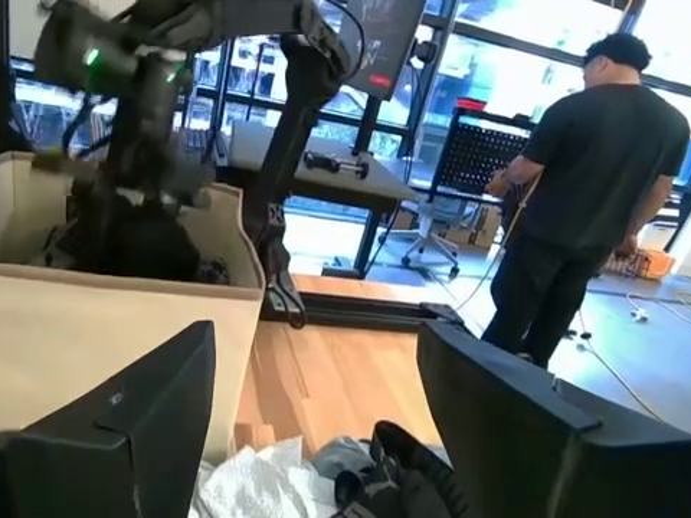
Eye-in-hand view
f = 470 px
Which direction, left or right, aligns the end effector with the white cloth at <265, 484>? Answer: left
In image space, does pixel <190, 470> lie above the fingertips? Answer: no
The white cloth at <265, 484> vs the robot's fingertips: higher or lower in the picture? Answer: lower
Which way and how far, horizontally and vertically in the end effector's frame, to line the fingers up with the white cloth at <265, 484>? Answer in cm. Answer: left: 2.7 centimetres, then down: 26.2 centimetres
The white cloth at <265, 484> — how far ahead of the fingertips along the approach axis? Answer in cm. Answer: ~20.7 centimetres
